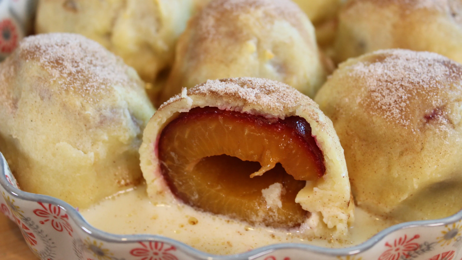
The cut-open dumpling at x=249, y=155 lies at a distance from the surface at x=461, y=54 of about eleven centimetres.
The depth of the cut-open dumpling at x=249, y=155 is seventeen centimetres.
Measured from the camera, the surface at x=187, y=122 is eighteen centimetres away.
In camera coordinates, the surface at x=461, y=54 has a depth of twenty-three centimetres.
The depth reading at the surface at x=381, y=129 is eighteen centimetres.
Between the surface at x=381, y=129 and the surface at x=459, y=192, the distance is three centimetres.
